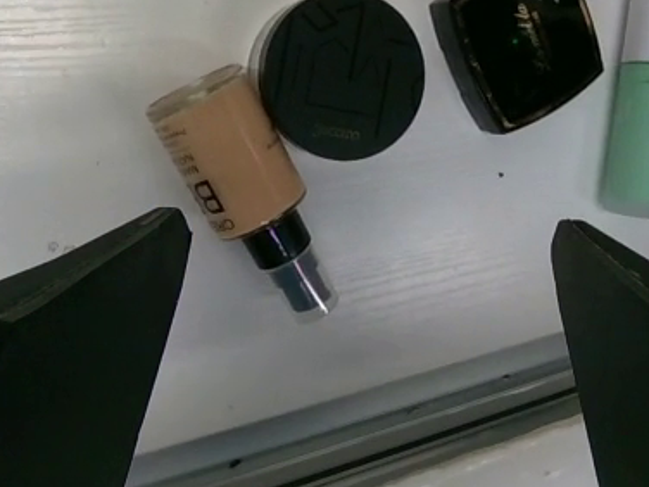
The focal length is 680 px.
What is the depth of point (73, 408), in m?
0.100
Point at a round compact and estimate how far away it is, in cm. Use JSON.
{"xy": [337, 63], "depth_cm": 24.1}
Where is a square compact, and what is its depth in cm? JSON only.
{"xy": [515, 28], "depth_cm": 28.2}
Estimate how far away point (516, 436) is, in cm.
31.9
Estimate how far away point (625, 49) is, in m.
0.322
